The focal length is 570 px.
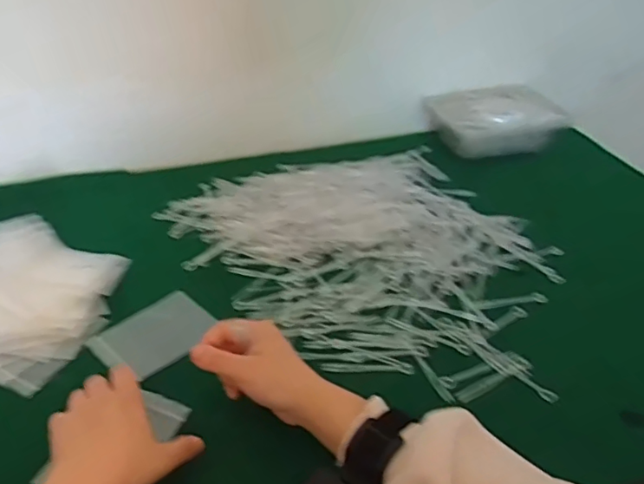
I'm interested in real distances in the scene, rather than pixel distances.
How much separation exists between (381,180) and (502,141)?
0.216 m

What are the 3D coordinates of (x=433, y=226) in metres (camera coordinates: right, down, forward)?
(0.135, -0.017, 0.735)

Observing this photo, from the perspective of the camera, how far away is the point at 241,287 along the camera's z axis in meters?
0.626

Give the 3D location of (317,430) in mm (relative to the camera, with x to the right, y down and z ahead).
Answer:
(-4, 154, 456)

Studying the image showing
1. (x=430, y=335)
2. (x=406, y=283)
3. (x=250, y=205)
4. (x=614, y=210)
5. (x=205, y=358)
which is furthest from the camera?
(x=614, y=210)

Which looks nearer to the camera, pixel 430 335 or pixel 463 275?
pixel 430 335

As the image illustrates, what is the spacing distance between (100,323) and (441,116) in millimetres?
591

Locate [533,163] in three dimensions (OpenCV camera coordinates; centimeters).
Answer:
(31.2, -11.4, 92.0)

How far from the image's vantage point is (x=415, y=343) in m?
0.582

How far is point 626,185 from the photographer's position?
0.854 m

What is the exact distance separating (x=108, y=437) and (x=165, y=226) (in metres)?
0.377

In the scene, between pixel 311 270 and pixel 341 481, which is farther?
pixel 311 270

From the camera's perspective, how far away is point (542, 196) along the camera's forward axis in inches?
37.15

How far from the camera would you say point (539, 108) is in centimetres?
89.1

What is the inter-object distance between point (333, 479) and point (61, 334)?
0.312 meters

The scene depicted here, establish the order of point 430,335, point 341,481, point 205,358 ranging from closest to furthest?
1. point 341,481
2. point 205,358
3. point 430,335

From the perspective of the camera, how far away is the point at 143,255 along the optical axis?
0.668 meters

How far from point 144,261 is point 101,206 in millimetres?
122

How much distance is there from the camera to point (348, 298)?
0.628 meters

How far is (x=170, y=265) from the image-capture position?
2.155 ft

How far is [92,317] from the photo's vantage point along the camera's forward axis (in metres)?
0.569

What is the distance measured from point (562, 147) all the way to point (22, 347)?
78.6cm
